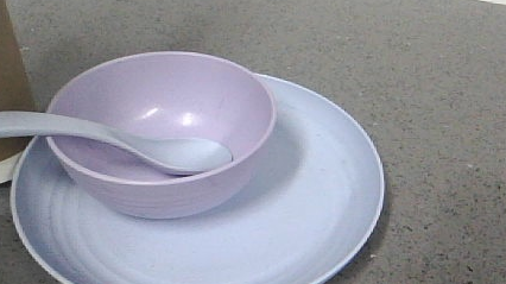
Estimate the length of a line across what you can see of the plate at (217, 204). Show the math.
Real size ~ 20.5 cm
Edges: (32, 255), (379, 161)
Size in pixels = sqrt((379 - 32)**2 + (255 - 161)**2) = 360 px
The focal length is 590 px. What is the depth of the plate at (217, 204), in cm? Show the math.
Distance = focal length * real size / size in pixels = 590 * 20.5 / 360 = 33.6 cm
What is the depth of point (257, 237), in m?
0.352
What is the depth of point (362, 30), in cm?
56.9
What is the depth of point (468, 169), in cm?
42.7
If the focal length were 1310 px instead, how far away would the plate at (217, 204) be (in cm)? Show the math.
Distance = focal length * real size / size in pixels = 1310 * 20.5 / 360 = 74.6 cm
